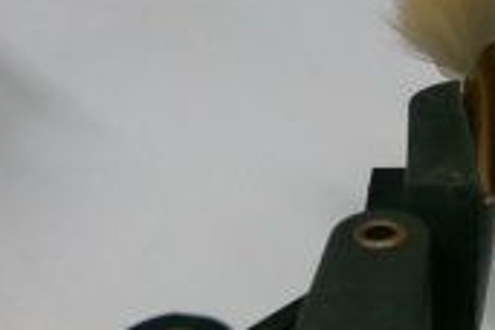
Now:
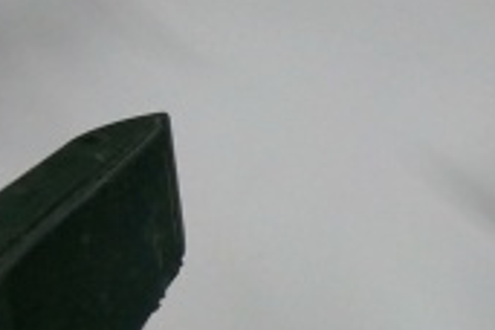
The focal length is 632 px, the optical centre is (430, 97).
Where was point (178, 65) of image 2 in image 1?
[65, 132]
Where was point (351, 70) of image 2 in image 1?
[242, 101]
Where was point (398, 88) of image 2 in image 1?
[290, 111]
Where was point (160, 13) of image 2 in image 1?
[44, 72]
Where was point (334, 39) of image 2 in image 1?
[224, 65]
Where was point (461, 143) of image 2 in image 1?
[355, 164]
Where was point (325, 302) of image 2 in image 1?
out of view
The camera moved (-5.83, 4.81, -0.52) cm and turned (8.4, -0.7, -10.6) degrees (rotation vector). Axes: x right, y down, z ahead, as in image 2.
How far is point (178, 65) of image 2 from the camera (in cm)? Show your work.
Same point in image 1: (65, 132)
Lens distortion: small
Corrected for the turn = (65, 132) rotated by (-8.4, 0.7, 10.6) degrees = (62, 157)
Parallax in x = 62 - 178 = -116 px
Pixels from centre = 62 - 430 = -368 px
Depth = (focal length * move right - pixels from centre * move ahead) / parallax = (632 * (-5.83) - (-368) * (-0.52)) / (-116) = (-3684.56 - 191.36) / (-116) = -3875.92 / (-116) = 33.4 cm
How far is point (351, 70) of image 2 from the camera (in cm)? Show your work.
Same point in image 1: (242, 101)
Lens distortion: small
Corrected for the turn = (242, 101) rotated by (-8.4, 0.7, 10.6) degrees = (243, 159)
Parallax in x = 243 - 351 = -108 px
Pixels from centre = 243 - 430 = -187 px
Depth = (focal length * move right - pixels from centre * move ahead) / parallax = (632 * (-5.83) - (-187) * (-0.52)) / (-108) = (-3684.56 - 97.24) / (-108) = -3781.8 / (-108) = 35.0 cm
